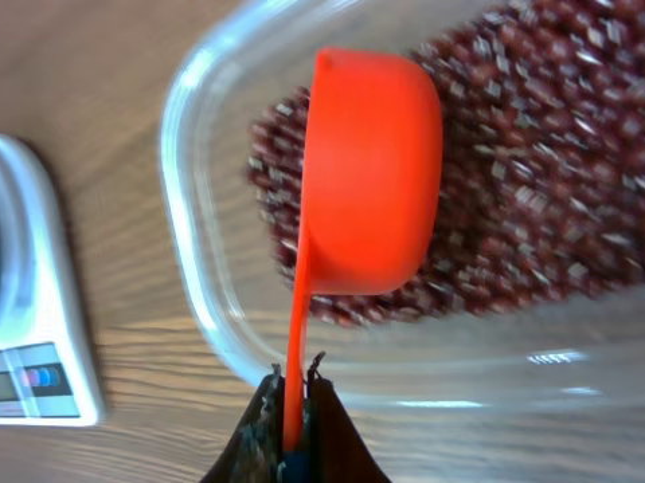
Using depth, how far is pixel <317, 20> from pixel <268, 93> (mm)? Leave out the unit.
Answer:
40
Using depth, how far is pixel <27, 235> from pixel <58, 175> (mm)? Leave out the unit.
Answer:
49
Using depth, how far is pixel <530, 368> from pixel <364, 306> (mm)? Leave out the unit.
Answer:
66
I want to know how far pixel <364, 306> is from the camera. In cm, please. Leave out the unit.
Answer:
16.1
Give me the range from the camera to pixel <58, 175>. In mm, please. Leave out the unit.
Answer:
300
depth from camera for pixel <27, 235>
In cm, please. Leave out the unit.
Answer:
27.8
